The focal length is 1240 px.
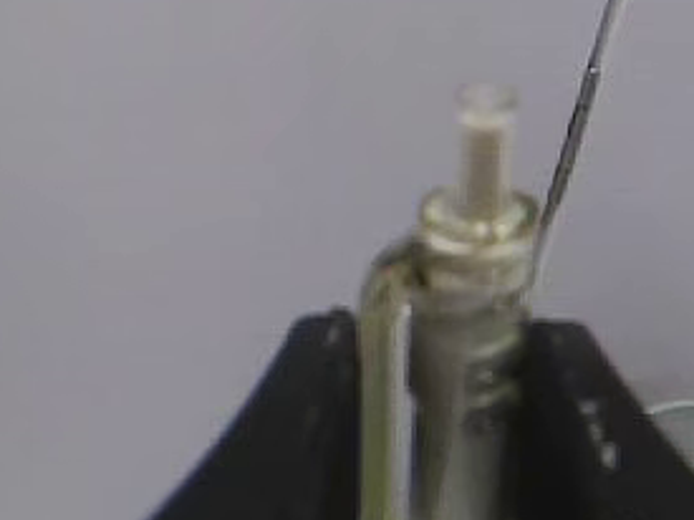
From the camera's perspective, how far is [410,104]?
1.071ft

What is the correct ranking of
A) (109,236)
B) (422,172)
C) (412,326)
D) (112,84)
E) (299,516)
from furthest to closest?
(422,172)
(109,236)
(112,84)
(412,326)
(299,516)

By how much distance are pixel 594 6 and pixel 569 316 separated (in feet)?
0.36

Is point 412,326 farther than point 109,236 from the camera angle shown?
No

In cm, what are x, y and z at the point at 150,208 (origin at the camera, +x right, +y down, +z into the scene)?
(-4.8, -1.3, 30.8)

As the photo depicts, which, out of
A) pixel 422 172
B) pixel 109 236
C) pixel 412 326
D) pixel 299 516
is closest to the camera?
pixel 299 516

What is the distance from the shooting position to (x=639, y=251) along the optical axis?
0.40m

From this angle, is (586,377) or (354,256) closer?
(586,377)

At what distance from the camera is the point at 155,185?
0.30 metres

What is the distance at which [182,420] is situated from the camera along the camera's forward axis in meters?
0.35

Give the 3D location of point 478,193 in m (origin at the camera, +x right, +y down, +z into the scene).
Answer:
(0.012, -0.006, 0.109)

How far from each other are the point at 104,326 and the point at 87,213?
3.4cm

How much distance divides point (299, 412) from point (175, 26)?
0.20 metres

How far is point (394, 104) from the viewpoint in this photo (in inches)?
12.77

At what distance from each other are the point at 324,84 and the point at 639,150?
0.12 metres

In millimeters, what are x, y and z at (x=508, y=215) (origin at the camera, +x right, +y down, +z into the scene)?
(14, -4, 110)

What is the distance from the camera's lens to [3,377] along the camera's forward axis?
1.035ft

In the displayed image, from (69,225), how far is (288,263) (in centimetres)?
6.3

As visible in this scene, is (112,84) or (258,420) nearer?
(258,420)

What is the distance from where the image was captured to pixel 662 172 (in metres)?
0.39

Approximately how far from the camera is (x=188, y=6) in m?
0.28

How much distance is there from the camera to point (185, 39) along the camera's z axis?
28.6 cm

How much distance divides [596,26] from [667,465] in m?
0.27
